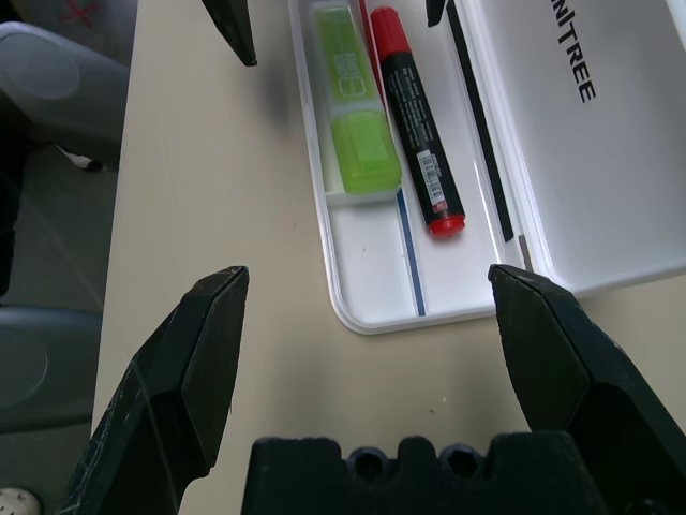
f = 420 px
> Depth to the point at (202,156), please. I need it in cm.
21cm
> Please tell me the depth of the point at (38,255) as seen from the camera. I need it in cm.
98cm
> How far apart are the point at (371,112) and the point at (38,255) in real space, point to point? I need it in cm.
106cm
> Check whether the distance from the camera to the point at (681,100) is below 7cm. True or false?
false
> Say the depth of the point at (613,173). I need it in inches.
6in
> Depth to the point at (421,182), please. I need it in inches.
8in
